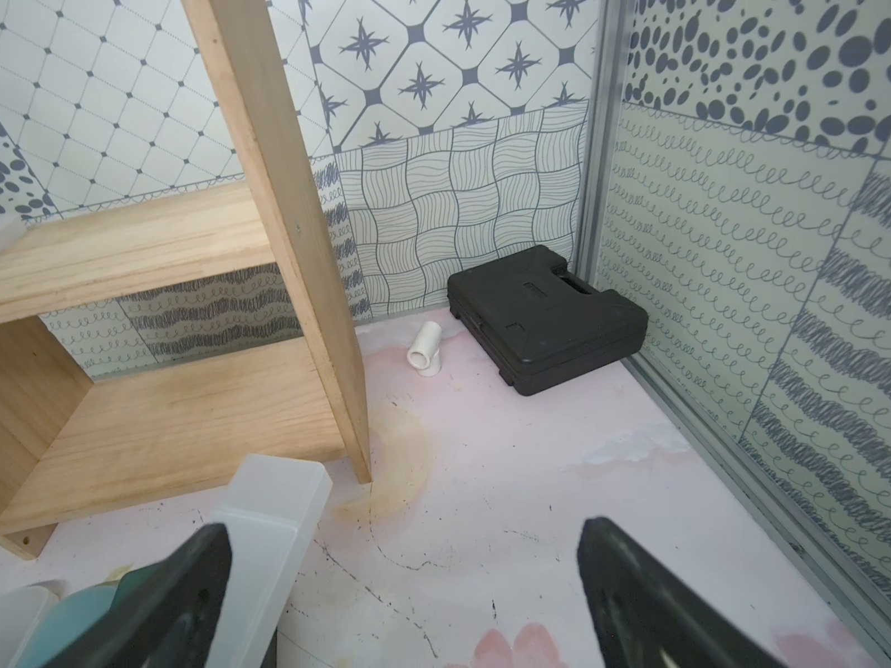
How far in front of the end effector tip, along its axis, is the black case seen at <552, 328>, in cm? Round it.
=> 37 centimeters
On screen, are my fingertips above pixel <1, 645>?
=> yes
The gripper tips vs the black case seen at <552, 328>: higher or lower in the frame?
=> lower
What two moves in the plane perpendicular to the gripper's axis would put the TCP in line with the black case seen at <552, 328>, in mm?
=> 192 millimeters right, 128 millimeters down
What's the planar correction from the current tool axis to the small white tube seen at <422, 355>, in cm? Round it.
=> 3 centimeters right, 18 centimeters down
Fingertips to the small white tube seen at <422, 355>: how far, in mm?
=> 434 millimeters
